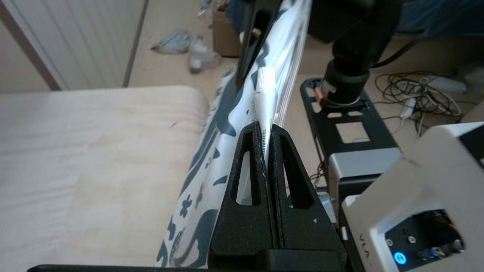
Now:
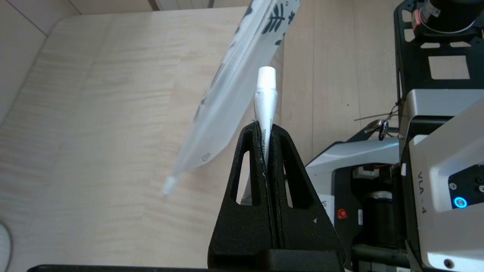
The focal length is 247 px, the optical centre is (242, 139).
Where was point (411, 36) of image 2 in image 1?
[318, 107]
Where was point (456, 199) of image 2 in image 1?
[395, 255]
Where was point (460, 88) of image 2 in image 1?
[367, 149]
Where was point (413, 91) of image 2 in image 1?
[333, 155]
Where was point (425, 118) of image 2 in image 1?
[349, 179]
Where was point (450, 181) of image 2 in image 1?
[386, 237]
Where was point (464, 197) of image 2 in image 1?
[401, 251]
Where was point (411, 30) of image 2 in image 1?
[317, 103]
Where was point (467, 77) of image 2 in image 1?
[368, 139]
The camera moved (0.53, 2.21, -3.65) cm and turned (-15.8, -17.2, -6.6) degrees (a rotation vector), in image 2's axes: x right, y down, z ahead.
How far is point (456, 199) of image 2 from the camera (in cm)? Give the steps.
Match in image 1: (395, 255)
Lens distortion: small
Without the rotation = (395, 255) rotated by (15.8, 17.2, 6.6) degrees = (484, 221)
Parallax in x = 484 - 456 = 28 px
Pixels from centre = 484 - 242 = 242 px
Depth = (focal length * move right - pixels from centre * move ahead) / parallax = (247 * 0.53 - 242 * (-3.65)) / 28 = (130.91 - (-883.3)) / 28 = 1014.21 / 28 = 36.2 cm
